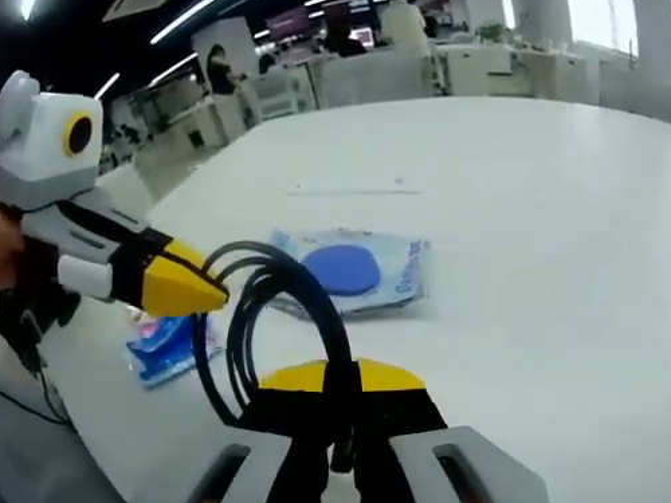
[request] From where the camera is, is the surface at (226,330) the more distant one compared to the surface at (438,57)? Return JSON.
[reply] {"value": false}
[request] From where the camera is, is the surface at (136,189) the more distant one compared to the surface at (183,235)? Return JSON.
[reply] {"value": true}
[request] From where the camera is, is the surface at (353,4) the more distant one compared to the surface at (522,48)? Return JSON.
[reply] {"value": true}
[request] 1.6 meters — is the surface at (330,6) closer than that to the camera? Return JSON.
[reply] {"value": false}
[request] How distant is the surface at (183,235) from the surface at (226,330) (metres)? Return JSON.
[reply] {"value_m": 0.31}
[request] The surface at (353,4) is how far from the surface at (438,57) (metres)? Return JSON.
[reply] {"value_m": 1.21}
